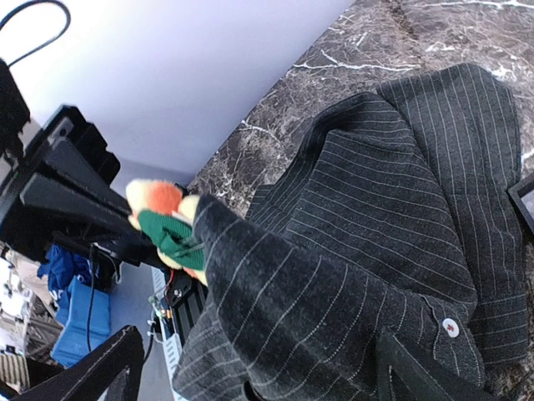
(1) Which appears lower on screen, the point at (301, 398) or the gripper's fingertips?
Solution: The point at (301, 398) is lower in the image.
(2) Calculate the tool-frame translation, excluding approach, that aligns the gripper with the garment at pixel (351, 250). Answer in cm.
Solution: Move 7.8 cm right and 5.1 cm down.
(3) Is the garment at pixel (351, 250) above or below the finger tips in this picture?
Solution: The garment at pixel (351, 250) appears above the finger tips in the picture.
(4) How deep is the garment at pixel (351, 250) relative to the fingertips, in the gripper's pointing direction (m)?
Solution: The garment at pixel (351, 250): 0.130 m.
